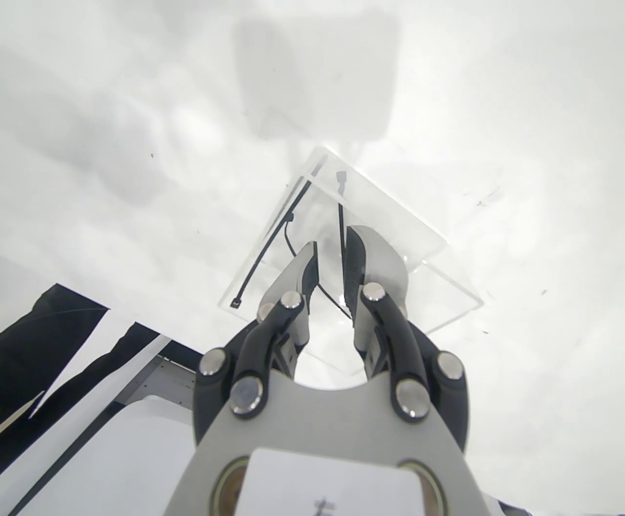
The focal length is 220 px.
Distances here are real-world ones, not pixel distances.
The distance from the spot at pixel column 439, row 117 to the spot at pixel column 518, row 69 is 3.0 centimetres.
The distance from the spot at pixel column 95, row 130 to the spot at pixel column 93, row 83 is 2.4 centimetres.
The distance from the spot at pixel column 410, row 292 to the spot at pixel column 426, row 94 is 11.4 centimetres.
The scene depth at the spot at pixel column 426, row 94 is 9.1 centimetres.
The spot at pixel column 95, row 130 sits 12.0 centimetres from the camera.
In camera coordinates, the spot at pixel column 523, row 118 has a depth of 9.1 centimetres.
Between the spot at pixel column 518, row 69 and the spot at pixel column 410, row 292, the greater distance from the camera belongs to the spot at pixel column 410, row 292.
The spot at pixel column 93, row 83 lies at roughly 10.7 centimetres from the camera.
